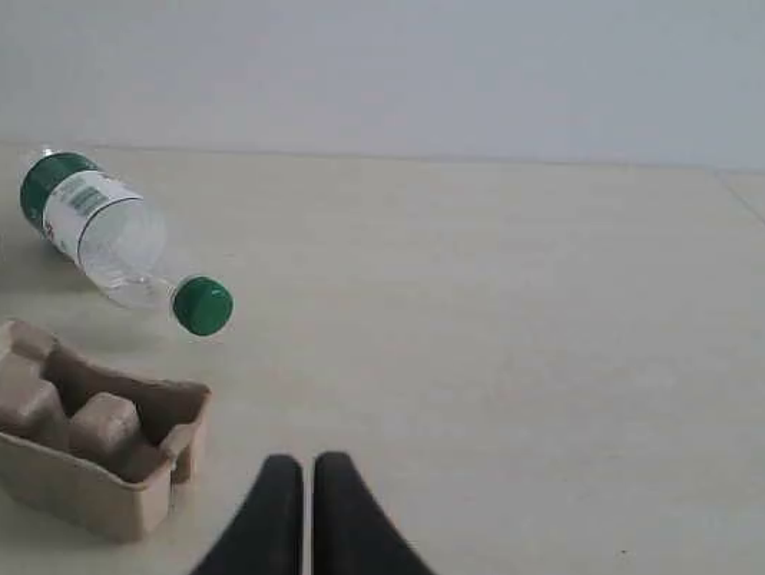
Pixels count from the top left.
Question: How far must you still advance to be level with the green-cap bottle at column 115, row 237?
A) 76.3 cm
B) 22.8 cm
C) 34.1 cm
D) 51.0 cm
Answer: C)

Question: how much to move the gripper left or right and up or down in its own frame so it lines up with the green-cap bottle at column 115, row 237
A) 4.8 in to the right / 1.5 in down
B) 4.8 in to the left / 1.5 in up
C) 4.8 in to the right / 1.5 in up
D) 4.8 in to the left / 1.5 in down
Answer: D)

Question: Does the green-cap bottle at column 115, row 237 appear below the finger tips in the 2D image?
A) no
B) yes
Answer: A)

